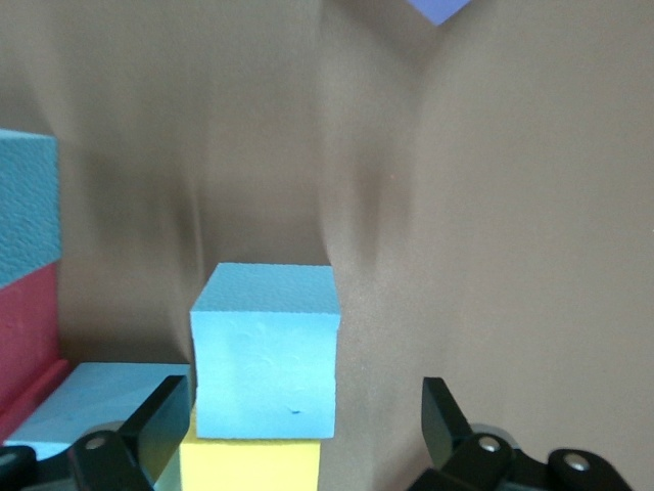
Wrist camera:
[request] depth of the light blue block @ (264,319)
Report lengths in centimeters.
[reply] 15.0 centimetres
[request] Next: overall length of the light blue block @ (264,319). Report lengths in centimeters.
[reply] 7.9 centimetres
[request] the light blue block @ (264,319) how wide
Report lengths in centimeters.
[reply] 5.3 centimetres
[request] What's the camera's distance to the placed yellow cube? Report lengths in centimeters.
[reply] 15.8 centimetres
